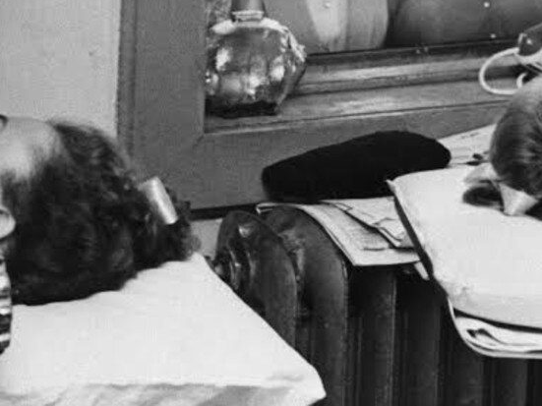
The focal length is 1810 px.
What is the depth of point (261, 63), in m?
2.70
